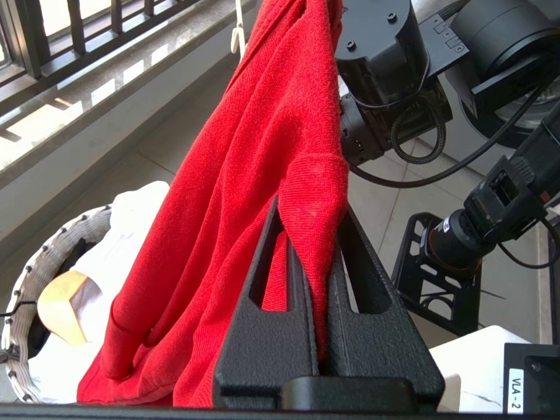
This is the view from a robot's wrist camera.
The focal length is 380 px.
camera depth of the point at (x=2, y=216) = 0.817 m
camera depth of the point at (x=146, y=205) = 0.677 m
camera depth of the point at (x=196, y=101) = 1.397 m
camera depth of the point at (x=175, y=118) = 1.322 m
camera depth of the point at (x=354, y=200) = 1.394 m
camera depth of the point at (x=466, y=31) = 0.287 m
